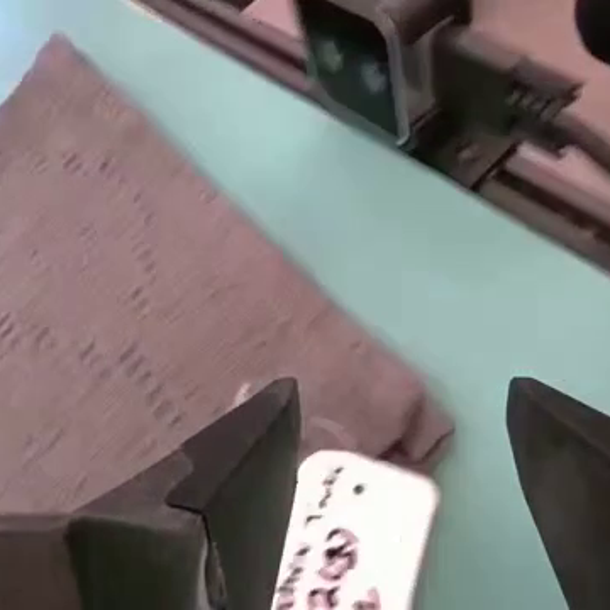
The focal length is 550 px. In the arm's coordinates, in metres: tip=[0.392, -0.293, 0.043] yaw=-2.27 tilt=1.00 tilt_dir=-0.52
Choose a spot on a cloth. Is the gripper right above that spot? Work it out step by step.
Cloth: pixel (51, 312)
Where the gripper would land: (428, 460)
Offset right in the image ≈ -0.123 m
Offset up in the image ≈ 0.059 m
Image right, in the arm's axes = (cos(yaw), sin(yaw)) = (cos(-2.27), sin(-2.27)) = (-0.644, -0.765)
Image up, in the arm's axes = (-sin(yaw), cos(yaw)) = (0.765, -0.644)
Move = offset right * image right + offset up * image up = -0.123 * (-0.644, -0.765) + 0.059 * (0.765, -0.644) = (0.124, 0.056) m
Goal = tip + move = (0.392, -0.293) + (0.124, 0.056) = (0.516, -0.237) m
Length of the move = sqrt(0.124^2 + 0.056^2) = 0.136 m
Lined up (within 0.02 m)? 0.136 >= 0.02, so no
